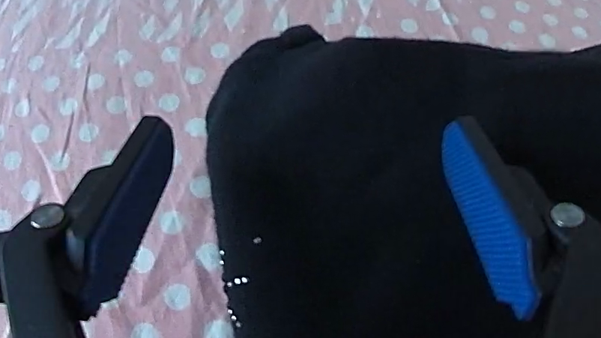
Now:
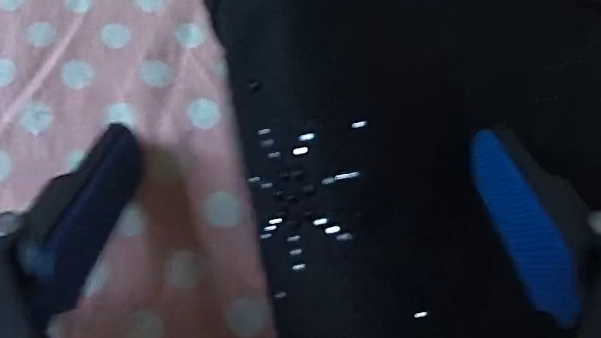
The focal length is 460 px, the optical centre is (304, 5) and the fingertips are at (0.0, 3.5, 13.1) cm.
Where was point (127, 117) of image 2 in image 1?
[179, 222]
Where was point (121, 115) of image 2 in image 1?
[174, 220]
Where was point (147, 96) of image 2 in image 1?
[194, 205]
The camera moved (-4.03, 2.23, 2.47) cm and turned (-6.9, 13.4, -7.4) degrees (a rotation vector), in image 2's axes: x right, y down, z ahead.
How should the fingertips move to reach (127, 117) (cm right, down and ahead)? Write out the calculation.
Same point in image 1: (179, 222)
Lens distortion: too large to triangulate
Depth ≈ 12.0 cm
Right of the camera ≈ -5.0 cm
Down from the camera ≈ 3.2 cm
From the fingertips = (right, down, depth) − fingertips = (-5.0, 3.2, 12.0) − (0.0, 3.5, 13.1) = (-5.0, -0.3, -1.1) cm
Is that point where the fingertips would close? maybe
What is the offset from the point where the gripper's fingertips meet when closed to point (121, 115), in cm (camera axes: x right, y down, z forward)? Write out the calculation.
Same point in image 1: (174, 220)
Lens distortion: too large to triangulate
Depth ≈ 12.0 cm
Right of the camera ≈ -5.2 cm
Down from the camera ≈ 3.1 cm
From the fingertips = (right, down, depth) − fingertips = (-5.2, 3.1, 12.0) − (0.0, 3.5, 13.1) = (-5.2, -0.4, -1.1) cm
Is that point where the fingertips would close? no
